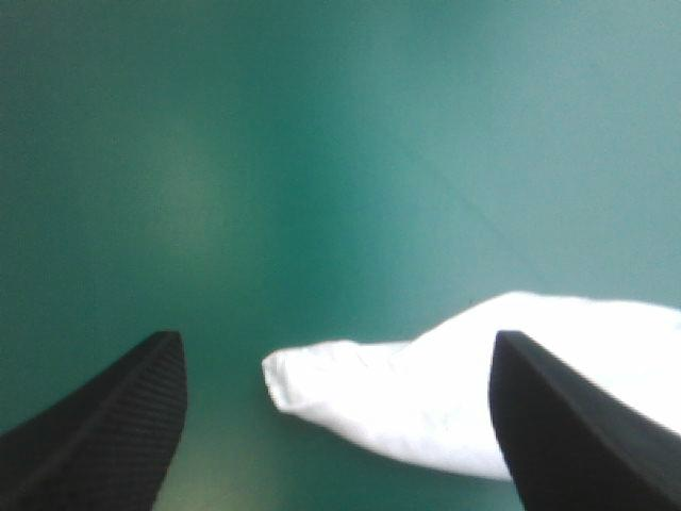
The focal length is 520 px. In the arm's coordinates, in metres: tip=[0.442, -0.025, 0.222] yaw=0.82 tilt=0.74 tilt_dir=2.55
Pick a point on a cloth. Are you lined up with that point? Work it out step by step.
Cloth: at (408, 399)
Going straight down, the gripper lands at: (382, 396)
Offset right in the image ≈ 0.011 m
Offset up in the image ≈ -0.002 m
Image right, in the arm's axes = (cos(yaw), sin(yaw)) = (cos(0.82), sin(0.82)) = (0.682, 0.731)
Image up, in the arm's axes = (-sin(yaw), cos(yaw)) = (-0.731, 0.682)
Move = offset right × image right + offset up × image up = 0.011 × (0.682, 0.731) + (-0.002) × (-0.731, 0.682) = (0.009, 0.007) m
Goal = tip + move = (0.442, -0.025) + (0.009, 0.007) = (0.451, -0.018) m
Distance to move = √(0.009² + 0.007²) = 0.011 m
Lined up (within 0.02 m)? 0.011 < 0.02, so yes
